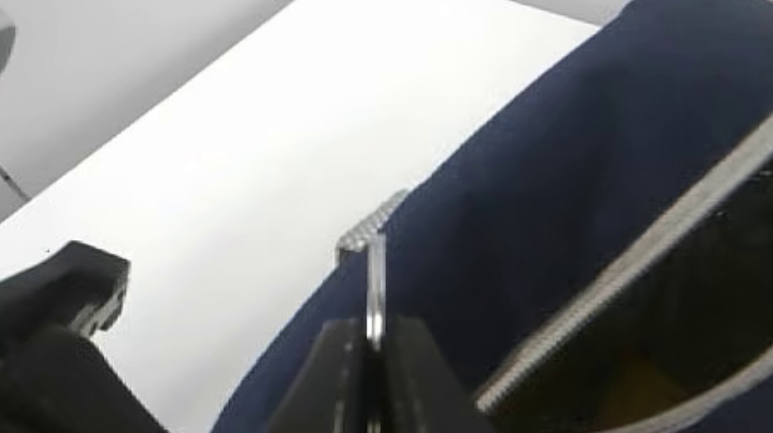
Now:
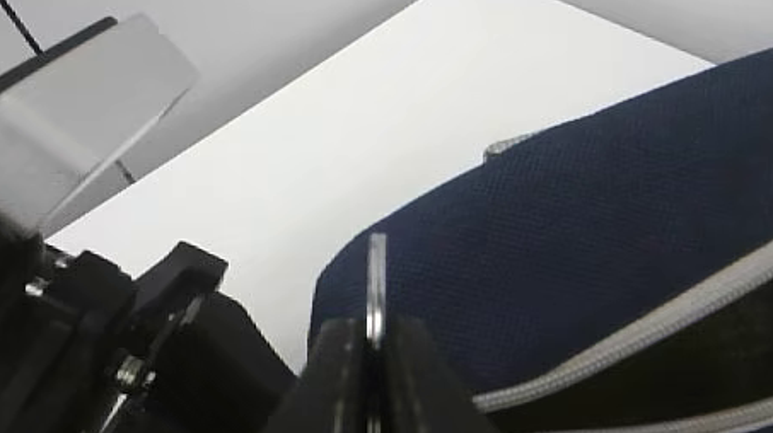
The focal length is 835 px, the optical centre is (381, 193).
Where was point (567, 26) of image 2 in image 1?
[449, 3]
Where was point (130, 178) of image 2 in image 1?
[23, 197]
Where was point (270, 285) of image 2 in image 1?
[175, 286]
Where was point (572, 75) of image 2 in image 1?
[458, 49]
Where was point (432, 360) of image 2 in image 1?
on the gripper
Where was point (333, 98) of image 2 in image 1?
[226, 95]
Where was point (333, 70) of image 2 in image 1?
[224, 69]
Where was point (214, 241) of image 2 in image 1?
[114, 250]
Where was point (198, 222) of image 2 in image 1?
[96, 233]
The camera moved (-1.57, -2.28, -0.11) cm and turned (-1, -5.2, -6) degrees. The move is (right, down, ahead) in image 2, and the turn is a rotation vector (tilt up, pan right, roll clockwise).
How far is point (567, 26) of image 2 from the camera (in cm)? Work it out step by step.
In image 1: (449, 3)
Lens distortion: small
Without the rotation = (449, 3) rotated by (1, 5.2, 6) degrees = (547, -3)
Disparity in y = -3 - 26 = -29 px
Pixels from centre = -3 - 193 = -196 px
Depth = (focal length * move down - pixels from centre * move ahead) / disparity = (835 * (-2.28) - (-196) * (-0.11)) / (-29) = (-1903.8 - 21.56) / (-29) = -1925.36 / (-29) = 66.4 cm
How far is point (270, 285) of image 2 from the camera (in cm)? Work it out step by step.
In image 1: (175, 286)
Lens distortion: small
Without the rotation = (175, 286) rotated by (1, 5.2, 6) degrees = (246, 252)
Disparity in y = 252 - 285 = -33 px
Pixels from centre = 252 - 193 = 59 px
Depth = (focal length * move down - pixels from centre * move ahead) / disparity = (835 * (-2.28) - 59 * (-0.11)) / (-33) = (-1903.8 - (-6.49)) / (-33) = -1897.31 / (-33) = 57.5 cm
